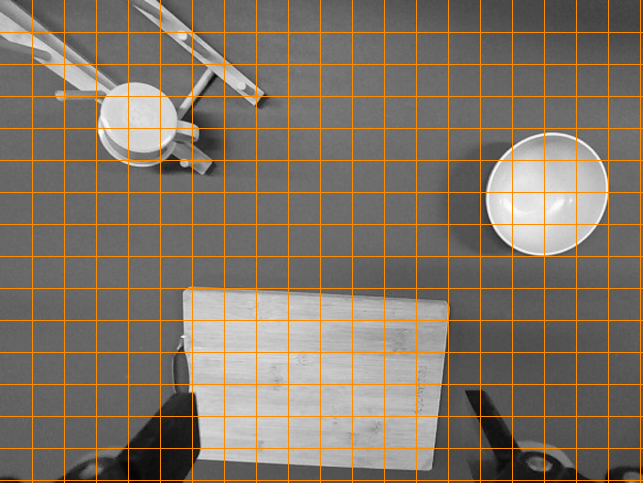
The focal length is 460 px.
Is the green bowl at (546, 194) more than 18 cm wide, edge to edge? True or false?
False.

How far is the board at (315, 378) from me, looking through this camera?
Around 58.3 cm.

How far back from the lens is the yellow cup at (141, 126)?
Around 42.6 cm.

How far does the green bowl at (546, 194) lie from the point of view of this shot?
Around 53.7 cm.

